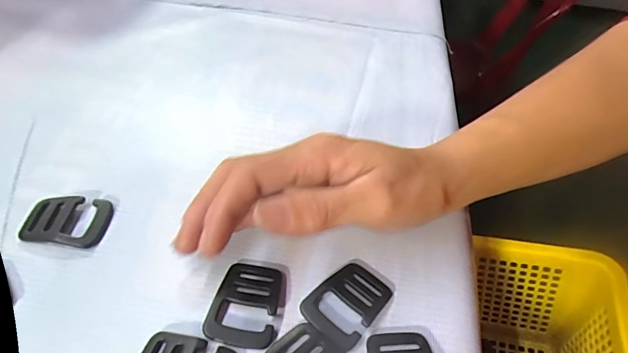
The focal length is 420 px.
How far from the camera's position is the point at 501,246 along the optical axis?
329mm

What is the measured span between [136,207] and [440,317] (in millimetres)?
182

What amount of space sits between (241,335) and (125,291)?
0.216 feet

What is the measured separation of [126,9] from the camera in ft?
1.35

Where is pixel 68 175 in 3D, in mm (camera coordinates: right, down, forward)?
(-157, -1, 267)

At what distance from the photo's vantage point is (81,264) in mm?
219

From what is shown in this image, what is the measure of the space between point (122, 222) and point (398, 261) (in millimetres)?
158

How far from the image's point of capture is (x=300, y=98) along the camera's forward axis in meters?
0.34

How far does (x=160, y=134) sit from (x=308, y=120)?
0.11m

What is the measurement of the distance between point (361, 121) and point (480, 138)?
111mm

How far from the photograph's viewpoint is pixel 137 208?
0.25 metres

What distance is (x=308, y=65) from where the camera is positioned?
14.43 inches

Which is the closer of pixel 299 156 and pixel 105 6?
pixel 299 156

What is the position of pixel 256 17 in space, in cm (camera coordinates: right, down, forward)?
(-5.8, -15.9, 42.0)

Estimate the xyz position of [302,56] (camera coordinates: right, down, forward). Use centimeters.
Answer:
(-1.0, -10.8, 37.5)

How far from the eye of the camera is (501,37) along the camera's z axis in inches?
46.70

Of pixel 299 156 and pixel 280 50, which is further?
pixel 280 50

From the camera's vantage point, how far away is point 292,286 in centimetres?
21.9

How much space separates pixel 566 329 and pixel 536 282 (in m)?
0.05

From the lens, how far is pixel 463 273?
23.2 cm

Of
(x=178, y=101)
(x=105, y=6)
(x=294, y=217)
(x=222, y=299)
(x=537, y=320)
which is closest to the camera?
(x=294, y=217)

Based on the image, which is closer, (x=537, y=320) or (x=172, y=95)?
(x=172, y=95)

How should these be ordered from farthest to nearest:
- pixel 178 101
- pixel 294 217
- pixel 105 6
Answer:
pixel 105 6 > pixel 178 101 > pixel 294 217
